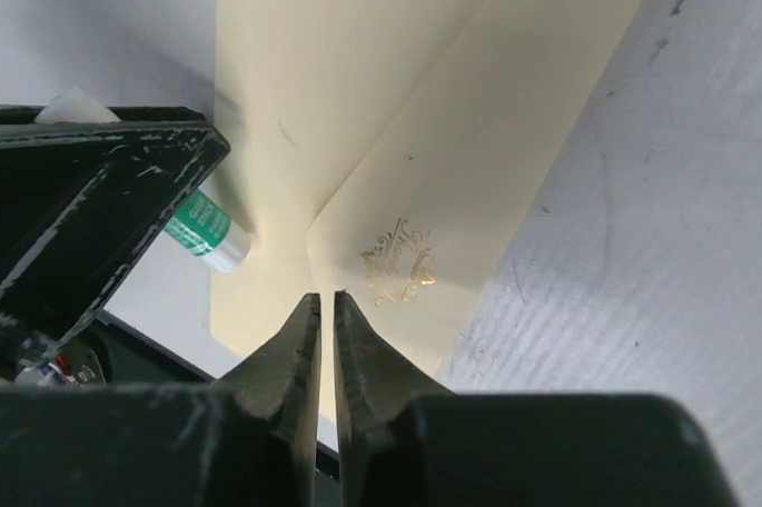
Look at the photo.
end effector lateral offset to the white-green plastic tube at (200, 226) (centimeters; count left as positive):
4.4
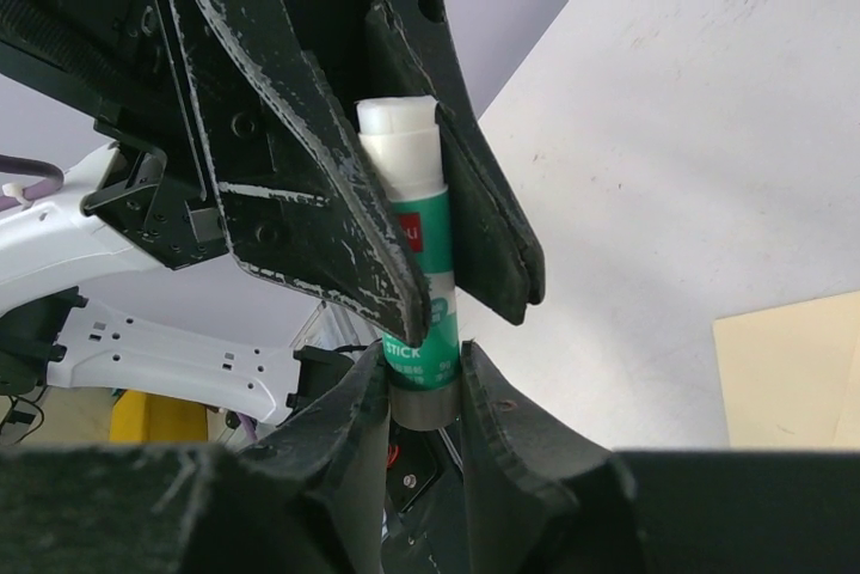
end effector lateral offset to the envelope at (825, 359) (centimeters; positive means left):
-25.0
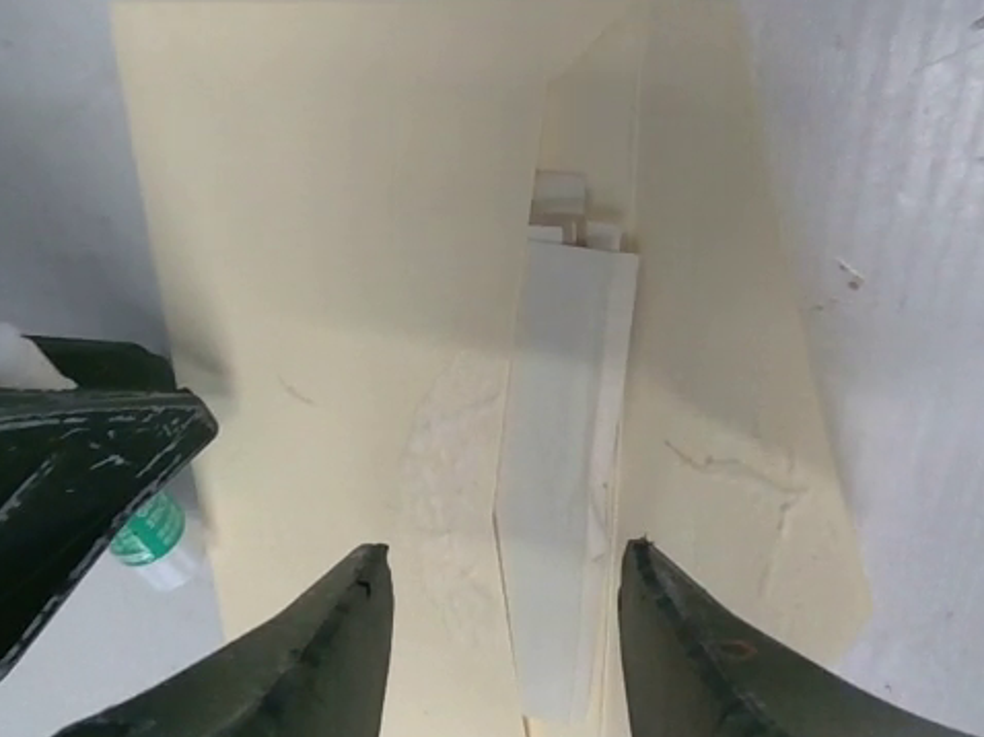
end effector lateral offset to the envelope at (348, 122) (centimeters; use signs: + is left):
3.2
